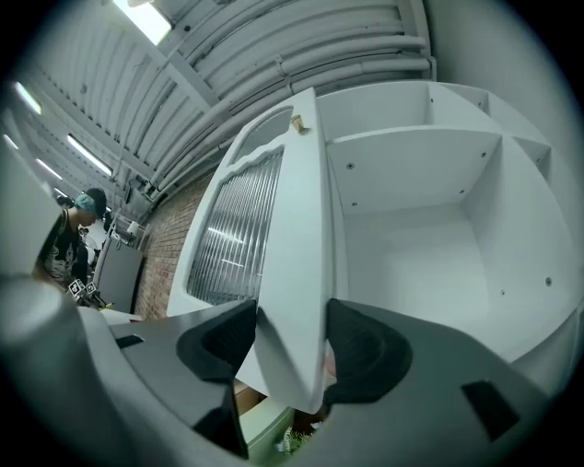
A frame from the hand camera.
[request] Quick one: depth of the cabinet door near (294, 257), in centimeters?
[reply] 10.7 centimeters
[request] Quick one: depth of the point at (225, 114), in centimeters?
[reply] 92.7 centimeters
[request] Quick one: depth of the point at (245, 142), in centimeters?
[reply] 37.2 centimeters
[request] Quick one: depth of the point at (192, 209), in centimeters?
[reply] 111.4 centimeters
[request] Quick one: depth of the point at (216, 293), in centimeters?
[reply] 14.3 centimeters
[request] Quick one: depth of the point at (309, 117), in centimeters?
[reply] 16.5 centimeters
